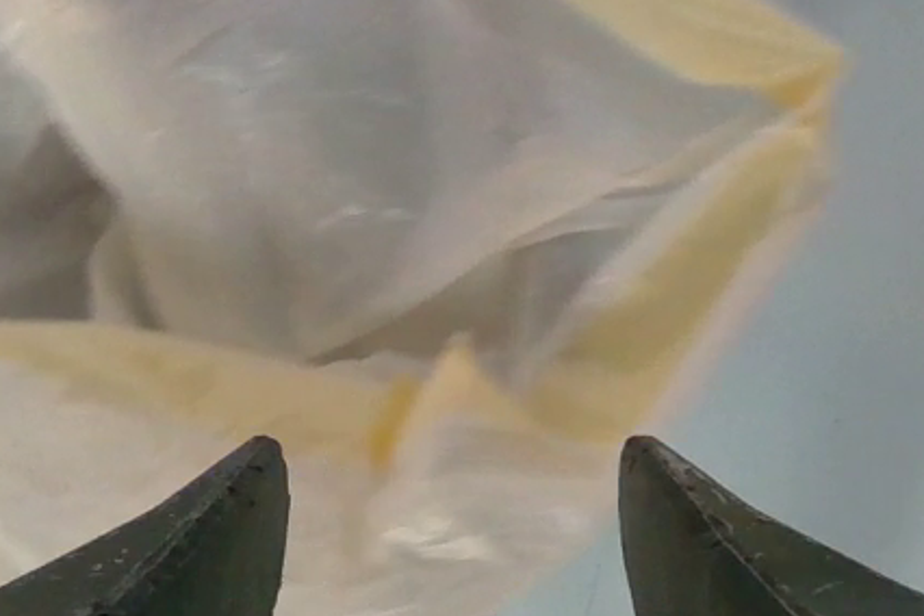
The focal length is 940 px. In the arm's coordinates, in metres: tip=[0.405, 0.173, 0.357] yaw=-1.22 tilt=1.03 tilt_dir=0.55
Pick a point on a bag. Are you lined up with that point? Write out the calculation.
Bag: pixel (306, 159)
Spot straight below the gripper: (511, 444)
Gap right in the image ≈ -0.066 m
Gap up in the image ≈ 0.078 m
Image right, in the arm's axes = (cos(yaw), sin(yaw)) = (cos(-1.22), sin(-1.22)) = (0.344, -0.939)
Image up, in the arm's axes = (-sin(yaw), cos(yaw)) = (0.939, 0.344)
Move = gap right × image right + gap up × image up = -0.066 × (0.344, -0.939) + 0.078 × (0.939, 0.344) = (0.051, 0.089) m
Target = tip + move = (0.405, 0.173) + (0.051, 0.089) = (0.456, 0.262) m
Distance to move = √(0.051² + 0.089²) = 0.103 m
Lined up (within 0.02 m)? 0.103 ≥ 0.02, so no
